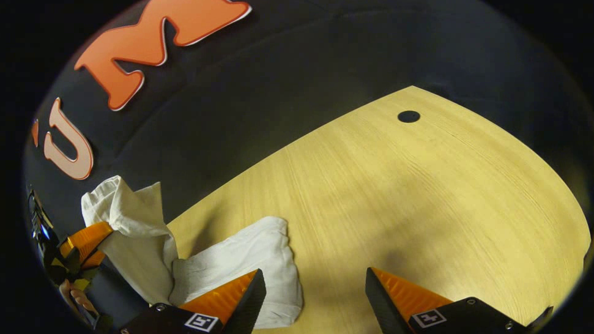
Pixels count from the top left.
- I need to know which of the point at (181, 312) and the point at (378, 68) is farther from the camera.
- I'd go with the point at (378, 68).
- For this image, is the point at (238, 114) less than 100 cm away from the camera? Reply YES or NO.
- YES
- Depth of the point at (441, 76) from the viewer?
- About 39.7 cm from the camera.
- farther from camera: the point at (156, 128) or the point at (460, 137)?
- My answer is the point at (156, 128).
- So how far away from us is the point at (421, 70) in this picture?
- About 43.1 cm.
